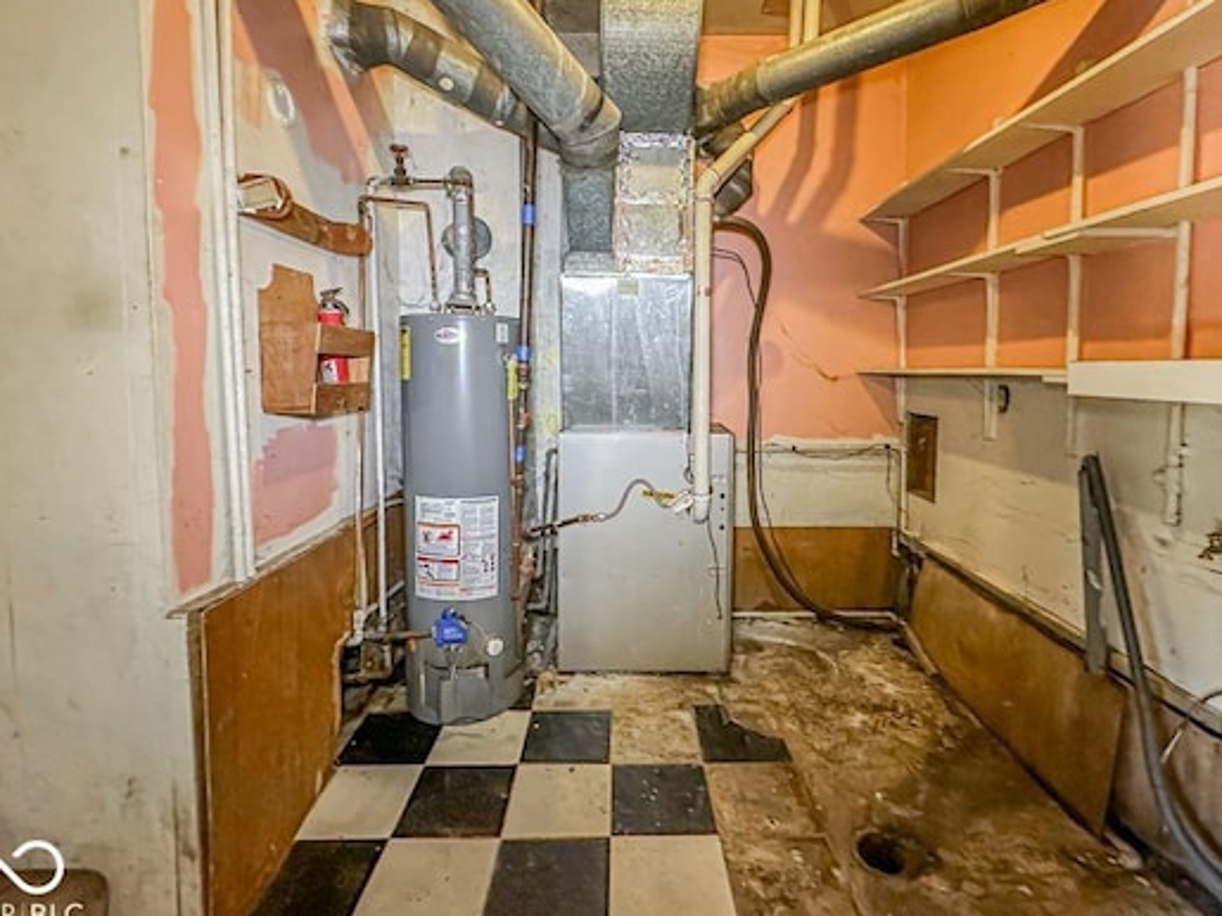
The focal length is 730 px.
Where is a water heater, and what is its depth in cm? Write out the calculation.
Position in the image: (461, 516)
Endpoints: (456, 312), (466, 720)
Size in the image = √((466 − 456)² + (720 − 312)²) = 408 px
Actual size ≈ 136.9 cm
Distance = focal length × actual size / size in the image = 730 × 136.9 / 408 = 244.9 cm
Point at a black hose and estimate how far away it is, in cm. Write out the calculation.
Position in the image: (753, 449)
Endpoints: (729, 217), (815, 615)
Size in the image = √((815 − 729)² + (615 − 217)²) = 407 px
Actual size ≈ 184.0 cm
Distance = focal length × actual size / size in the image = 730 × 184.0 / 407 = 330.0 cm
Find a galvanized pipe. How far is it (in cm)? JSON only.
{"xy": [962, 5], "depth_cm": 211.5}
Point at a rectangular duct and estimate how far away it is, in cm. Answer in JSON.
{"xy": [651, 157], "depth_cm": 278.4}
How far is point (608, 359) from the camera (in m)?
2.950
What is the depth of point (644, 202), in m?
2.814
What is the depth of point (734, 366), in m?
3.381
